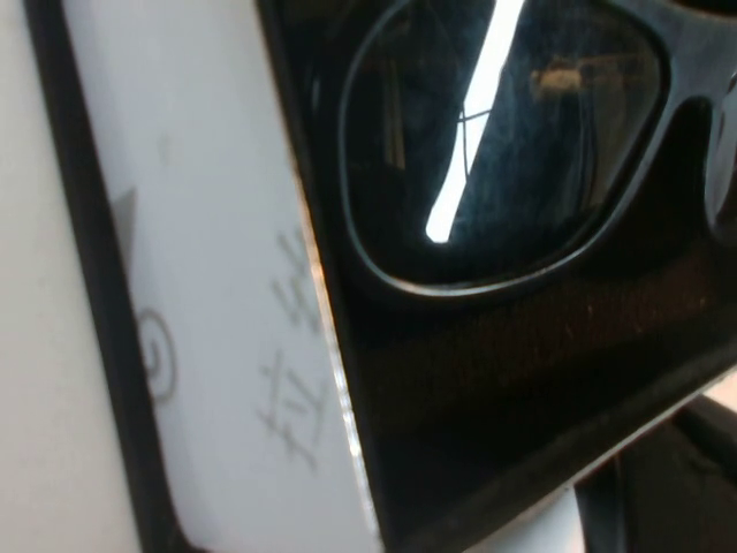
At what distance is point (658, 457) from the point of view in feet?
0.28

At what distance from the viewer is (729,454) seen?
0.284ft

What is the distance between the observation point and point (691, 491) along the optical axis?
76 millimetres

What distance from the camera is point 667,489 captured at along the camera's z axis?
0.252ft

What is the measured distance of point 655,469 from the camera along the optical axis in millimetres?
81

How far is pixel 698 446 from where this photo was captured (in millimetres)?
88

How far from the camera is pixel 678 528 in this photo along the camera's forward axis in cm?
6.7
